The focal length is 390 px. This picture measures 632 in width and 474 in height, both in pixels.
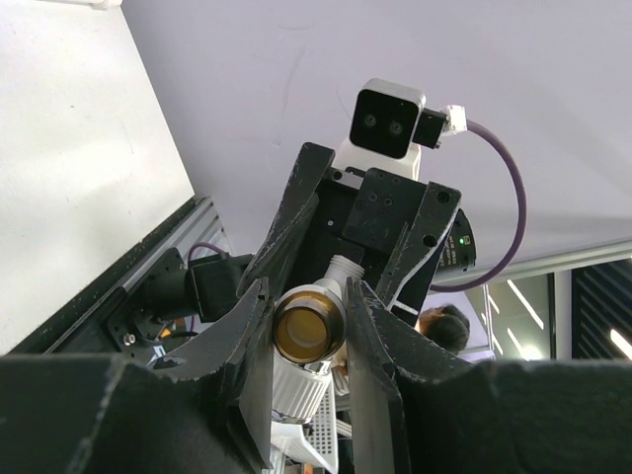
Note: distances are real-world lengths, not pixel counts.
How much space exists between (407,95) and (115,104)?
1.447 ft

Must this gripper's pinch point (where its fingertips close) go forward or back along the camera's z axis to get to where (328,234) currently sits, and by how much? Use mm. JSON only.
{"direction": "forward", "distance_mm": 100}

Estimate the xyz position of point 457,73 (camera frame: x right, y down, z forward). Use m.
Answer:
(0.228, -0.279, 0.633)

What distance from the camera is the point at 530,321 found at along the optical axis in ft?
11.52

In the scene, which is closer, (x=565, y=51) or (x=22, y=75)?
(x=22, y=75)

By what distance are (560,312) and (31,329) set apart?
373.7cm

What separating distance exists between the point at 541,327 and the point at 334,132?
354.9cm

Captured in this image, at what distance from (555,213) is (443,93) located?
316 mm

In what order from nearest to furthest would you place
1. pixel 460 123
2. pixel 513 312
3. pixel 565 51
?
pixel 460 123 → pixel 565 51 → pixel 513 312

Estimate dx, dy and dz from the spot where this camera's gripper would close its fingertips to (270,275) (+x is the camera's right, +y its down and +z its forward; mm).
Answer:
(-22, -2, 41)

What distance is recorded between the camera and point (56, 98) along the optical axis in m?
0.42

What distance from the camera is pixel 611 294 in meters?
2.76

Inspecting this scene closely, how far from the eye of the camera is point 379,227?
0.24m

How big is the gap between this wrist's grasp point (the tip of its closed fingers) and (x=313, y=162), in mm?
115

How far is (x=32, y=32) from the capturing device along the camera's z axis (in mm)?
406

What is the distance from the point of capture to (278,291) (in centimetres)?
20.6

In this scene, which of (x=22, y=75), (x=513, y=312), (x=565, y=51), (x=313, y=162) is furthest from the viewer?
(x=513, y=312)

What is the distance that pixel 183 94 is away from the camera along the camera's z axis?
2.235 ft

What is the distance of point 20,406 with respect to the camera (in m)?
0.03

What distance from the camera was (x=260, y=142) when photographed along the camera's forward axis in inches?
28.03

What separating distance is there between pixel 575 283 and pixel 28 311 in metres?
3.69

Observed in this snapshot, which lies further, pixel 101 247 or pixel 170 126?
pixel 170 126

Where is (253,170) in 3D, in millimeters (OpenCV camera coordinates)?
(-125, -138, 735)

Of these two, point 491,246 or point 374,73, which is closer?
point 374,73

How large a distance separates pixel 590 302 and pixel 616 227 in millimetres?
2764

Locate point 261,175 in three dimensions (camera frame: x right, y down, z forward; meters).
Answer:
(-0.111, -0.129, 0.738)

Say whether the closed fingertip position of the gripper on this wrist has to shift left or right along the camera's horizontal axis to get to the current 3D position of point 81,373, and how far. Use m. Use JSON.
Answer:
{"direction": "left", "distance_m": 0.019}
